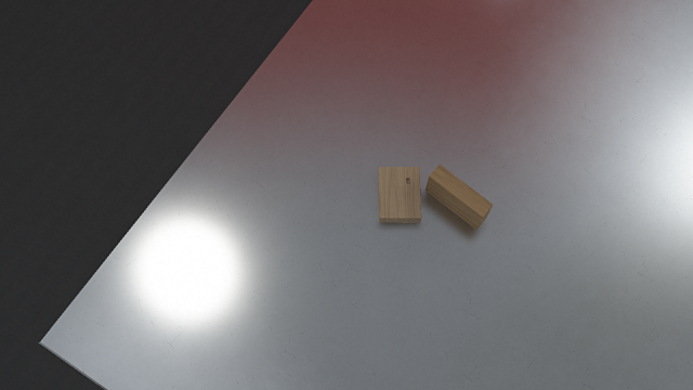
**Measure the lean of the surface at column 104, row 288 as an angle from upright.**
90°

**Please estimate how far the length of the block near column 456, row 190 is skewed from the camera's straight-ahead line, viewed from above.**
51°

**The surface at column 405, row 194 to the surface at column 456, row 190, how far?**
0.06 m

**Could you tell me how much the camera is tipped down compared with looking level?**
68°

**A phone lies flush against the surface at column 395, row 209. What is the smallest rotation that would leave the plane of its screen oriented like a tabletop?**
0°

